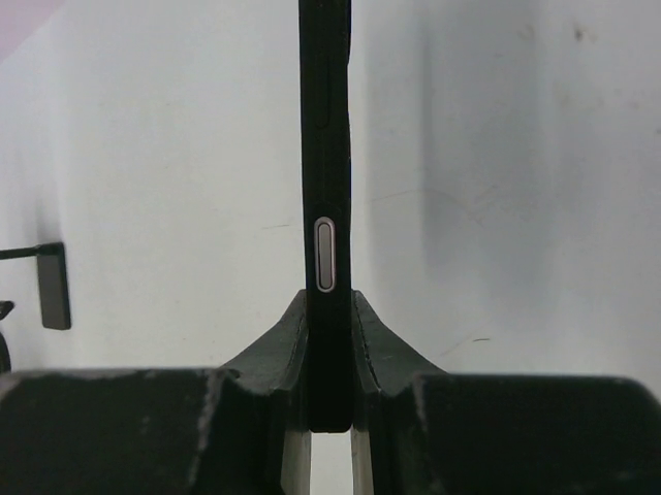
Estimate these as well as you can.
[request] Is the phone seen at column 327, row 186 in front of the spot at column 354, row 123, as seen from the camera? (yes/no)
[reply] Yes.
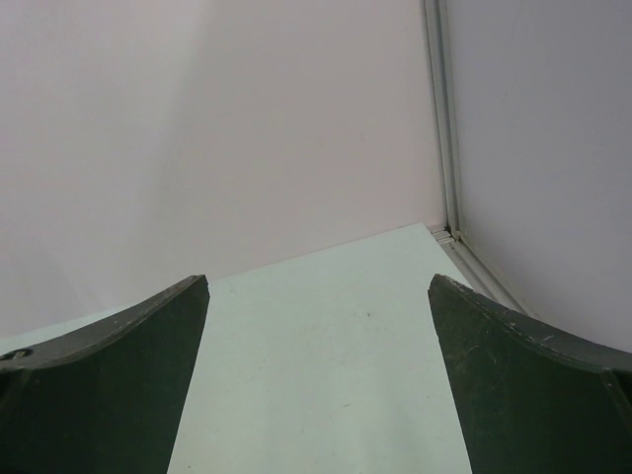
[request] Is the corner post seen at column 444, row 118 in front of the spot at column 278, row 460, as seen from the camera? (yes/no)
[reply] No.
